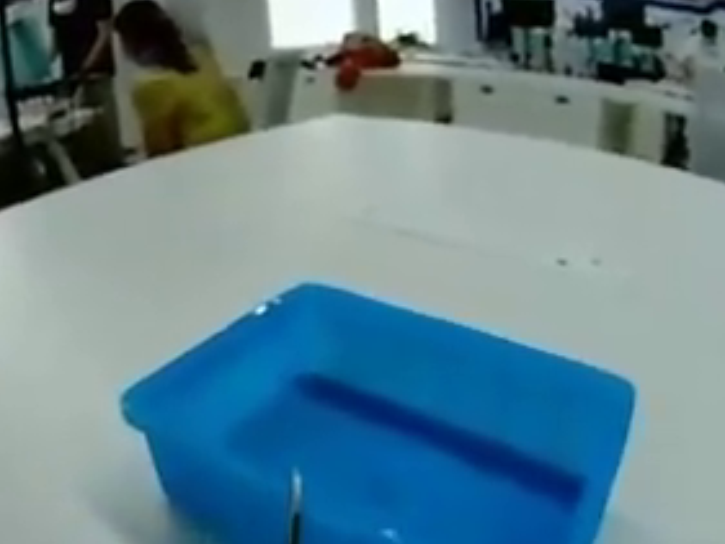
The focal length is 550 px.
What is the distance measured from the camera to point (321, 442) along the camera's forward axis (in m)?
0.239

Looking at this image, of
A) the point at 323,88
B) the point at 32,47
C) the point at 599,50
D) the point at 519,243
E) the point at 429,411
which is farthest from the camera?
the point at 599,50

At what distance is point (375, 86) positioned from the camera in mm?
3005

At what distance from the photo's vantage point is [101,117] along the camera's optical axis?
2240 millimetres

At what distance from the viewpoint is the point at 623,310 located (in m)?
0.365

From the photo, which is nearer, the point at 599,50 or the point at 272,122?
the point at 272,122

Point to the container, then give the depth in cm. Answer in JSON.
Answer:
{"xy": [383, 462], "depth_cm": 22.8}

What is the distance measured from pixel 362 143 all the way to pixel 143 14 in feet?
3.800

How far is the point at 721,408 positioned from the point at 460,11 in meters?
6.036

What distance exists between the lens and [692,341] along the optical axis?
32.6cm

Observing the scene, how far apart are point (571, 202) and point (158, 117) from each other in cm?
148.1

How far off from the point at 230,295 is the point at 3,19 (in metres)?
1.655

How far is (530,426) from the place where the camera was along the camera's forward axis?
0.221m

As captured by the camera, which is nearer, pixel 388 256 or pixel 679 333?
pixel 679 333

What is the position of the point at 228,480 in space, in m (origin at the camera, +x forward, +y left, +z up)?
(0.167, 0.043, -0.069)

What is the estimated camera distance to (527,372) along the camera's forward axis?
0.218 m

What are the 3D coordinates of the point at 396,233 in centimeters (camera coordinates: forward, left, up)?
(49.5, -3.1, 3.5)

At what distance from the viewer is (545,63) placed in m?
4.897
